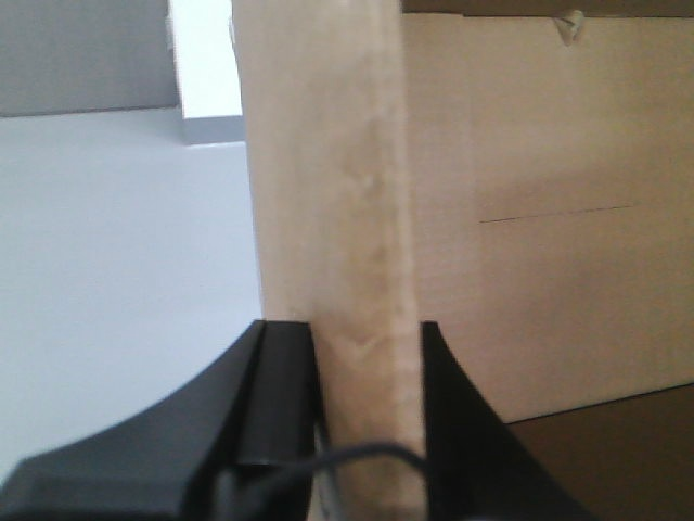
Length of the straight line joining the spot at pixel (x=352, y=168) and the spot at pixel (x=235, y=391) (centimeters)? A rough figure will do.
around 4 centimeters

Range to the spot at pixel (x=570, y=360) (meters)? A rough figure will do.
around 0.37 meters

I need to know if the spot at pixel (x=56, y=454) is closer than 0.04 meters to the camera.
nope

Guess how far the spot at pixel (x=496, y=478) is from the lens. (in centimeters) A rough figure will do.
around 7 centimeters

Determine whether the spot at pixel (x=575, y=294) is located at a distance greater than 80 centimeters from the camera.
nope

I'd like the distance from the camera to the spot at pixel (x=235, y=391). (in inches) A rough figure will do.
around 3 inches

